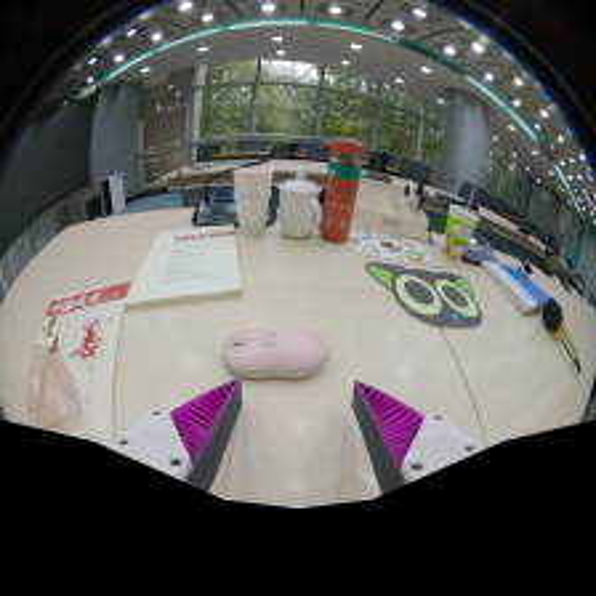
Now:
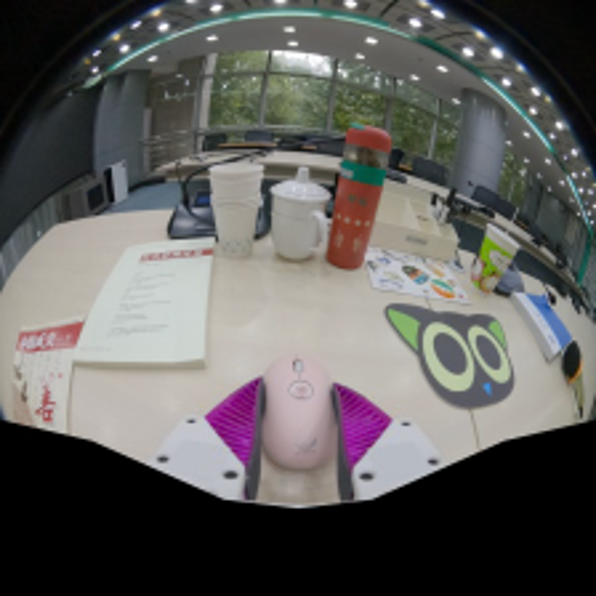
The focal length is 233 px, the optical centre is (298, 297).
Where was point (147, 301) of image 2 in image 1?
[190, 263]
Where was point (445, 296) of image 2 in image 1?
[416, 260]
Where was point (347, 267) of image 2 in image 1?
[336, 241]
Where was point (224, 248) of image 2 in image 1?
[244, 231]
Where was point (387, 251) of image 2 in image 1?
[368, 232]
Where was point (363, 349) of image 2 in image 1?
[350, 286]
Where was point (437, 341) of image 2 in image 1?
[408, 285]
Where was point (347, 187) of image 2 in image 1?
[333, 182]
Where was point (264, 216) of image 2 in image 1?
[271, 211]
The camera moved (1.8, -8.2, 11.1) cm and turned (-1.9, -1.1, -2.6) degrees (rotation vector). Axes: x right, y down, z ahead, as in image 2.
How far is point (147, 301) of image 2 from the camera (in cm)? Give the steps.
In image 1: (190, 263)
Lens distortion: too large to triangulate
Depth by eye: about 24.5 cm
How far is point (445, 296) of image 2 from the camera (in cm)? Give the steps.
In image 1: (416, 260)
Lens distortion: too large to triangulate
Depth by eye: about 34.2 cm
